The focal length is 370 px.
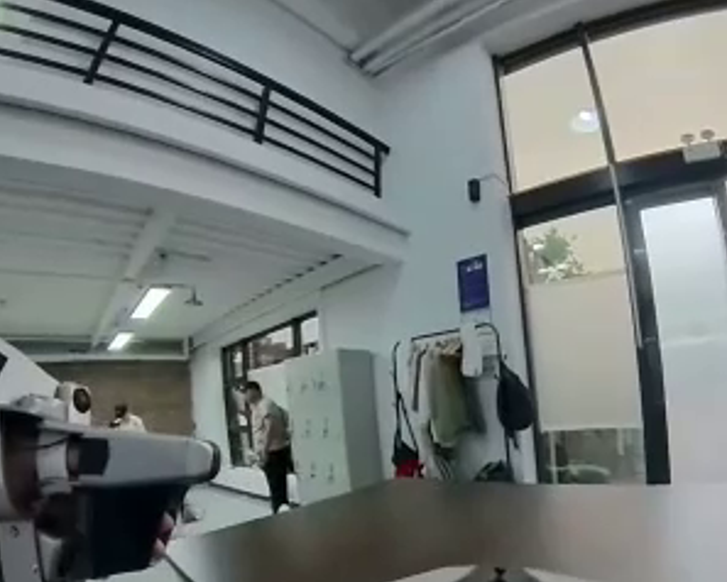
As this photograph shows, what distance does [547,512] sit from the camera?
0.602 meters

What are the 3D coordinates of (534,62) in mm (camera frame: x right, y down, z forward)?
(1451, -2319, 3248)

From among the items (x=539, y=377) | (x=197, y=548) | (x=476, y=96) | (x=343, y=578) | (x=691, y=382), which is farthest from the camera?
(x=476, y=96)

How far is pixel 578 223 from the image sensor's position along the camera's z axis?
2.654 metres

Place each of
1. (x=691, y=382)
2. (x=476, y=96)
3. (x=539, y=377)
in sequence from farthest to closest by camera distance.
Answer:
1. (x=476, y=96)
2. (x=539, y=377)
3. (x=691, y=382)

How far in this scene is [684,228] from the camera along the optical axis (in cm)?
202.9

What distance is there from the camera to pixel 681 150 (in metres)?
2.058

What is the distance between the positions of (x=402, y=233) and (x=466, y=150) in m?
0.942

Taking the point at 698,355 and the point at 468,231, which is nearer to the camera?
the point at 698,355

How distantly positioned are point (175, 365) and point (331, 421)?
4.494 metres

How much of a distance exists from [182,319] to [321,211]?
12.484 ft

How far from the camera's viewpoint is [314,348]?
4.749 metres

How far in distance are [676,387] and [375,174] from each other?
10.835 ft

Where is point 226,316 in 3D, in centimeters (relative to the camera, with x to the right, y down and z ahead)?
(-209.3, 33.5, 596.3)

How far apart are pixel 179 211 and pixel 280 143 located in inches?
39.70

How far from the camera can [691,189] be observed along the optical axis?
202.1 cm

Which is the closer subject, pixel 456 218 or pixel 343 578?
pixel 343 578

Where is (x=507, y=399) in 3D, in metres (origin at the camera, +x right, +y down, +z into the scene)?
(0.911, 0.693, 2.202)

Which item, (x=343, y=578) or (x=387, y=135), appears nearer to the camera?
(x=343, y=578)

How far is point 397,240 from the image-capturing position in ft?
11.584

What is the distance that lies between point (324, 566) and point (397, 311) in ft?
9.771

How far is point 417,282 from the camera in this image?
336.1 centimetres

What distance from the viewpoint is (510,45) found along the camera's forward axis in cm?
340.6
